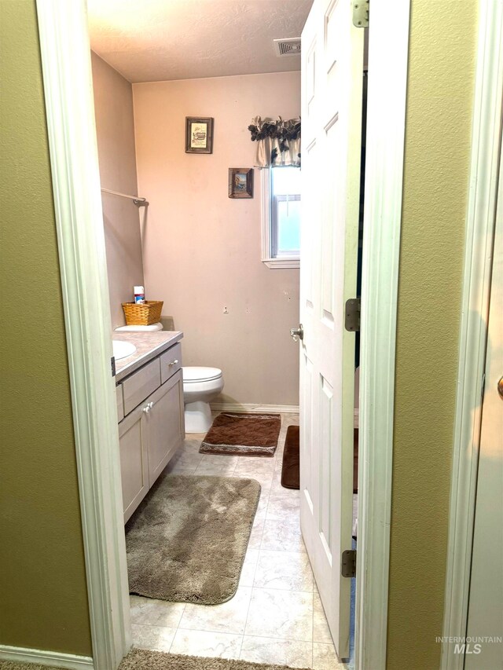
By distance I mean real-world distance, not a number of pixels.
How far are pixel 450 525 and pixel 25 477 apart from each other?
1212 mm

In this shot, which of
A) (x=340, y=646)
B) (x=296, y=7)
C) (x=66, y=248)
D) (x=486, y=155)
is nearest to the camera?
(x=486, y=155)

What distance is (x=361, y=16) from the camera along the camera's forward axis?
1.12 meters

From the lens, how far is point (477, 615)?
1154 millimetres

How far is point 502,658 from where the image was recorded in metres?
1.06

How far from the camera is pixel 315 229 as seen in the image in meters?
1.64

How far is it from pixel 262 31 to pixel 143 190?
1.44m

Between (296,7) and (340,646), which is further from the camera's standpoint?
(296,7)

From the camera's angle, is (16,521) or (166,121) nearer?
(16,521)

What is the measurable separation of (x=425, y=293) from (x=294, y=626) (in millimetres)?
1256

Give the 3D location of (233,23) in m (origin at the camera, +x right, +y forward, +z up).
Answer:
(-0.10, 2.48, 1.71)

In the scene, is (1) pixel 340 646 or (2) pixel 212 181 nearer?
(1) pixel 340 646

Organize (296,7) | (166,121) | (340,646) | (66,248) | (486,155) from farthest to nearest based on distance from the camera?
(166,121), (296,7), (340,646), (66,248), (486,155)

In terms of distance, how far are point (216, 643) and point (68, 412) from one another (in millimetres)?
937

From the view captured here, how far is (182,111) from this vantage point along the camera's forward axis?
337cm

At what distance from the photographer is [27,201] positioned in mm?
1214

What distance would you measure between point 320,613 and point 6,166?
1.77m

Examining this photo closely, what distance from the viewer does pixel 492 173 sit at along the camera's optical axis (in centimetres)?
100

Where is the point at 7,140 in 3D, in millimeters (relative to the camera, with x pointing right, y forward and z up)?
(-643, 1195, 514)

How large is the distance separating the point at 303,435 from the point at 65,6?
1646 mm

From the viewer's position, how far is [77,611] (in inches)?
55.5

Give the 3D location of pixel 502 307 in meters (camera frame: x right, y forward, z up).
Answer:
(0.57, 1.03, 0.06)

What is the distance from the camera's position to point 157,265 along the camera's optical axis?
142 inches
